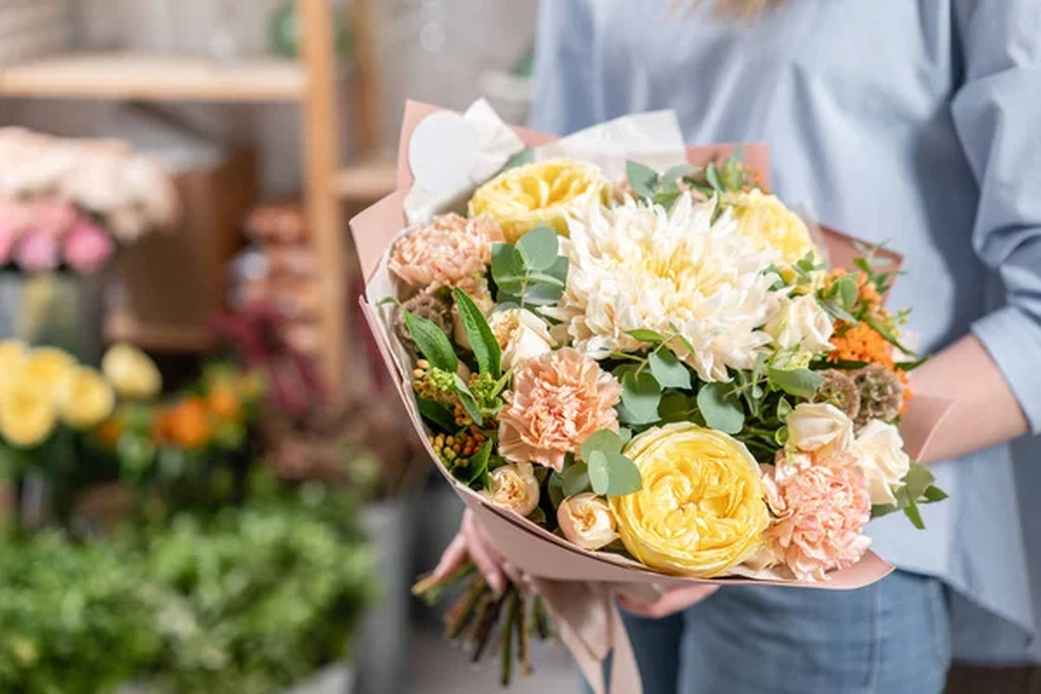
Operator: What depth would a depth sensor at the camera report for pixel column 625, row 340?
Robot: 87.2 centimeters
Operator: What depth would a depth sensor at the camera report for pixel column 856, row 63?
Robot: 107.0 centimeters
Operator: What depth would a depth sensor at the camera report for the peach carnation near column 816, row 514?
Robot: 86.5 centimeters
Operator: What depth would a depth sensor at the camera report for the white chrysanthemum?
Robot: 87.9 centimeters
